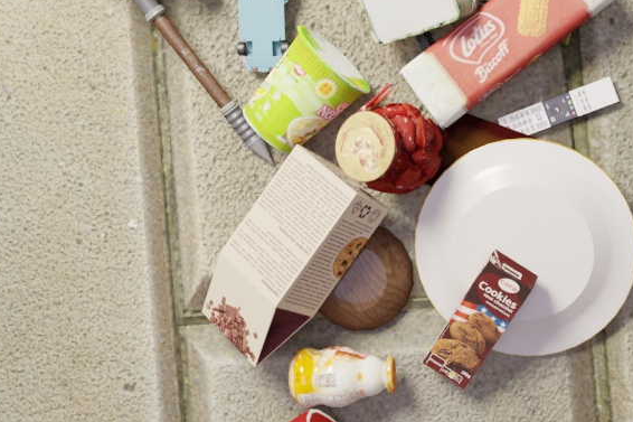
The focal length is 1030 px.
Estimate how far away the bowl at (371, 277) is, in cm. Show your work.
Opposite edges: (400, 240), (338, 326)
Real span ≈ 11.2 cm
Apparent span = sqrt((400 - 338)^2 + (326 - 240)^2) = 106 px
Depth = focal length * real span / apparent span = 1030 * 11.2 / 106 = 108.8 cm
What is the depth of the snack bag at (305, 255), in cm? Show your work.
Opposite edges: (344, 175), (226, 338)
Real span ≈ 20.7 cm
Apparent span = sqrt((344 - 226)^2 + (338 - 175)^2) = 201 px
Depth = focal length * real span / apparent span = 1030 * 20.7 / 201 = 106.1 cm
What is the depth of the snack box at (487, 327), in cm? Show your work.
Opposite edges: (518, 263), (445, 376)
Real span ≈ 13.7 cm
Apparent span = sqrt((518 - 445)^2 + (376 - 263)^2) = 135 px
Depth = focal length * real span / apparent span = 1030 * 13.7 / 135 = 104.5 cm
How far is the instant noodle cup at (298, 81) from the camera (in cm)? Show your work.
Opposite edges: (340, 51), (258, 134)
Real span ≈ 12.1 cm
Apparent span = sqrt((340 - 258)^2 + (134 - 51)^2) = 117 px
Depth = focal length * real span / apparent span = 1030 * 12.1 / 117 = 106.5 cm
